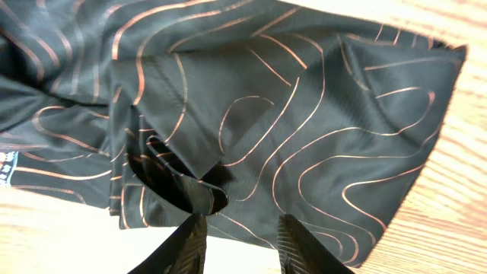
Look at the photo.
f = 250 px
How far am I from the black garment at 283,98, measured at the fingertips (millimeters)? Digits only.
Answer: 85
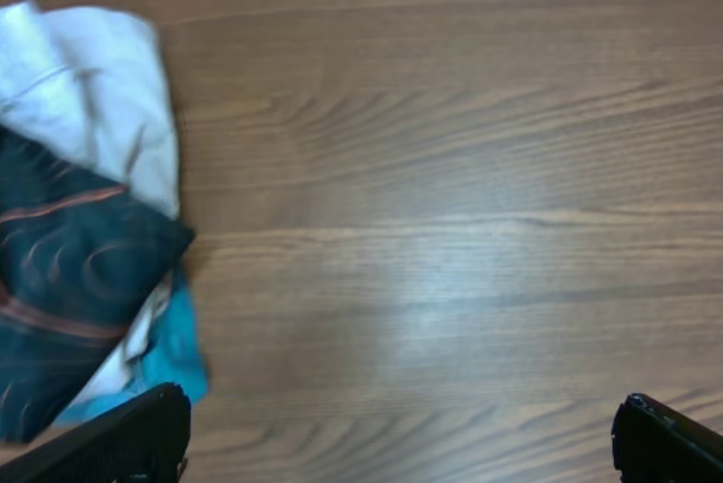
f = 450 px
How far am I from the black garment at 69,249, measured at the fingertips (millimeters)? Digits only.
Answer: 254
